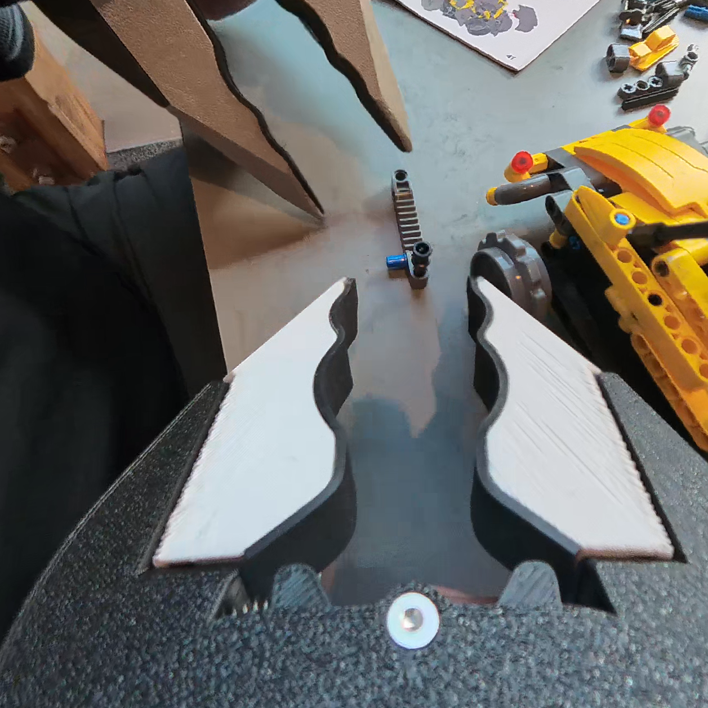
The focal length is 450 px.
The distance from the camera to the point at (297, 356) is 4in.
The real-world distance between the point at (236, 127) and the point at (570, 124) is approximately 6in.
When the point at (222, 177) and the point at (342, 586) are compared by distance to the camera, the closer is the point at (342, 586).
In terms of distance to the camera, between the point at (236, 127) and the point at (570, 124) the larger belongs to the point at (570, 124).
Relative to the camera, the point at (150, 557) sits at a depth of 3in.
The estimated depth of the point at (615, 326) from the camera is 6in.
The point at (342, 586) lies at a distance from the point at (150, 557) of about 4in.
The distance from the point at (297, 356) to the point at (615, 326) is 4in.
